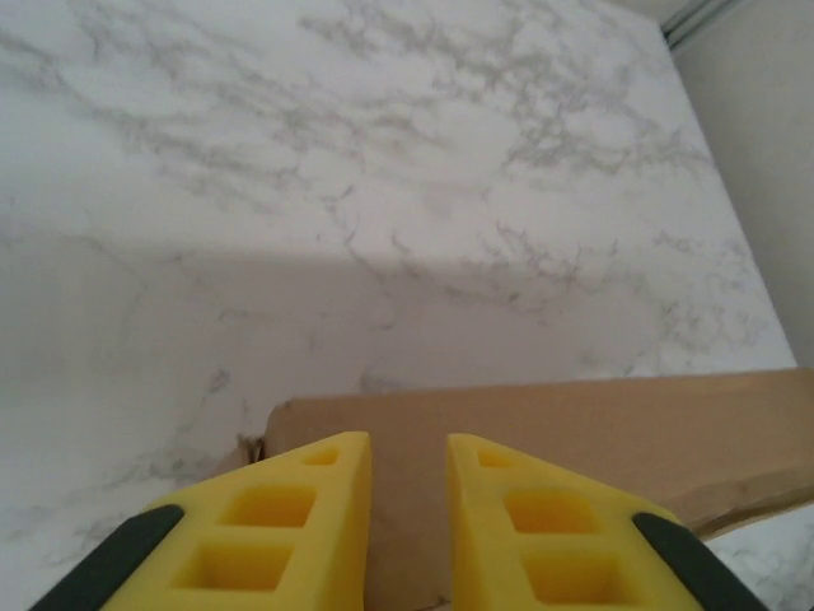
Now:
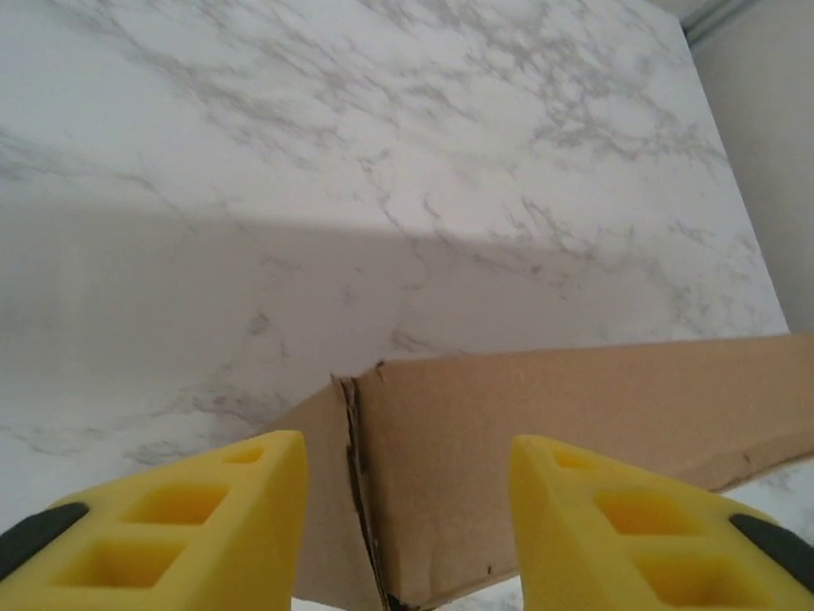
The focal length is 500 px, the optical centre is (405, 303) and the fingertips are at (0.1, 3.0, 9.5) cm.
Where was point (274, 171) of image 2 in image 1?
[231, 219]
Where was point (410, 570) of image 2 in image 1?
out of view
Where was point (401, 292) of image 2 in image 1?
[369, 333]
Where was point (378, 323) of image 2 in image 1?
[345, 370]
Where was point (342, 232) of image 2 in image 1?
[305, 276]
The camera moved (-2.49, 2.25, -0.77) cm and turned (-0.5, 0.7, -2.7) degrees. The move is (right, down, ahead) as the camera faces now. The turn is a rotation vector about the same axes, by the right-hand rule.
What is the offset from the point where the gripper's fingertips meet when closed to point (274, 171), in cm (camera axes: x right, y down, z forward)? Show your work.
Same point in image 1: (231, 219)
Lens distortion: small
Corrected for the turn = (231, 219) rotated by (0.5, -0.7, 2.7) degrees = (228, 206)
Parallax in x = 228 - 274 = -46 px
Pixels from centre = 228 - 405 = -177 px
Depth = (focal length · move right - pixels from centre · move ahead) / parallax = (500 · (-2.49) - (-177) · (-0.77)) / (-46) = (-1245 - 136.29) / (-46) = -1381.29 / (-46) = 30.0 cm
Right of the camera = (x - centre x) · depth / focal length = (274 - 405) · 30.0 / 500 = -7.9 cm
Down from the camera = (y - centre y) · depth / focal length = (171 - 303) · 30.0 / 500 = -7.9 cm
From the fingertips = (right, down, depth) - fingertips = (-7.9, -7.9, 30.0) - (0.1, 3.0, 9.5) = (-8.0, -10.9, 20.5) cm
Between the fingers? no
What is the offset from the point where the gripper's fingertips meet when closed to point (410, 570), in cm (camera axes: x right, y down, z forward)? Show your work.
Same point in image 1: out of view, so can't triangulate
Depth by eye ≈ 10.8 cm
Right of the camera = (x - centre x) · depth / focal length = (410 - 405) · 10.8 / 500 = 0.1 cm
Down from the camera = (y - centre y) · depth / focal length = (570 - 303) · 10.8 / 500 = 5.8 cm
From the fingertips = (right, down, depth) - fingertips = (0.1, 5.8, 10.8) - (0.1, 3.0, 9.5) = (0.0, 2.8, 1.3) cm
Between the fingers? no
